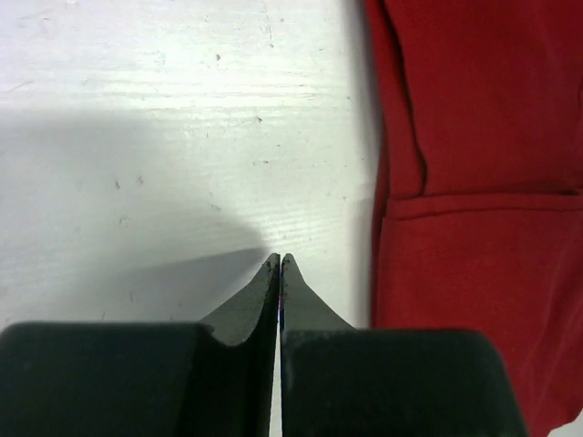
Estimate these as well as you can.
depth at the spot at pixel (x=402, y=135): 16.9 centimetres
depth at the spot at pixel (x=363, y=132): 16.8 centimetres
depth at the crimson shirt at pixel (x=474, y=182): 19.3 centimetres
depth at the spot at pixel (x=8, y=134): 10.8 centimetres
